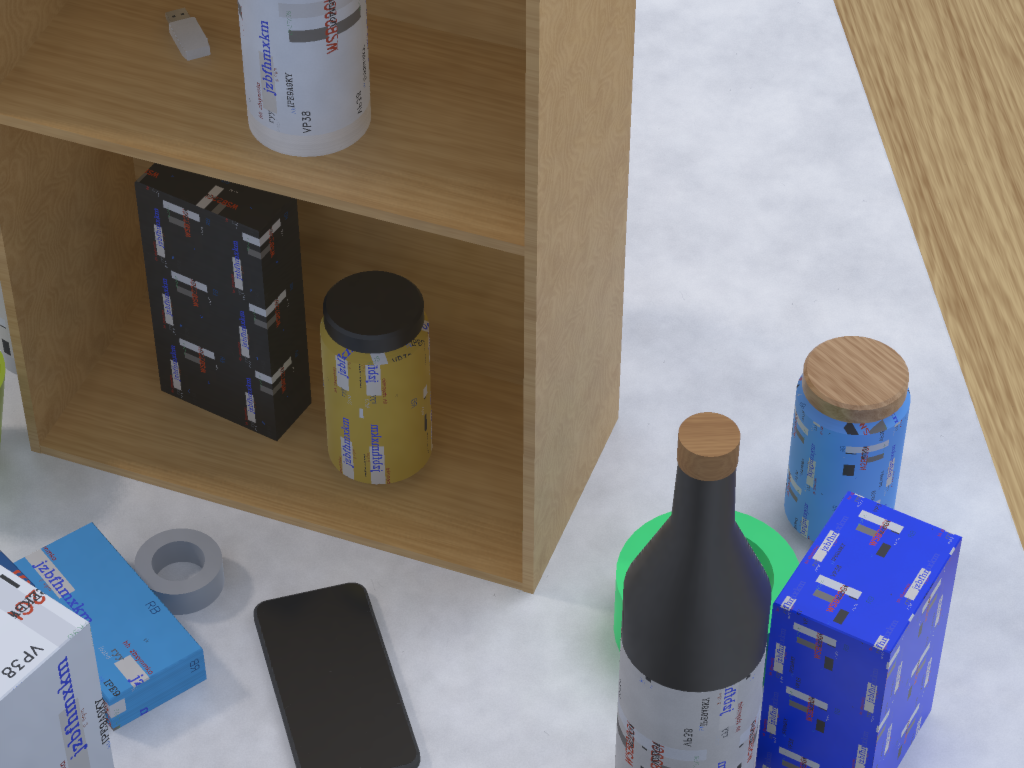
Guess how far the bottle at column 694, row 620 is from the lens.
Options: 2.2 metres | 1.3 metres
1.3 metres
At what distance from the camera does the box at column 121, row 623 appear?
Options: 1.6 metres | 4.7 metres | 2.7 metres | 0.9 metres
1.6 metres
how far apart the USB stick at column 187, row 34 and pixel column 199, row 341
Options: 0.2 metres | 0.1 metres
0.2 metres
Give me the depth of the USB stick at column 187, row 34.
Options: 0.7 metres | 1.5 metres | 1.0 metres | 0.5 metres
1.5 metres
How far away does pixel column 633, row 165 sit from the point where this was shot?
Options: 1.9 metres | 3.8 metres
1.9 metres
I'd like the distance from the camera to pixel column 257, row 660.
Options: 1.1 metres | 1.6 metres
1.6 metres
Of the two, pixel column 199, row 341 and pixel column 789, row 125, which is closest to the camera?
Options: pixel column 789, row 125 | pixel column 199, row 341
pixel column 199, row 341
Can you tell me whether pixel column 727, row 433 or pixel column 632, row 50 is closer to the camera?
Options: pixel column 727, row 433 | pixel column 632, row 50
pixel column 727, row 433
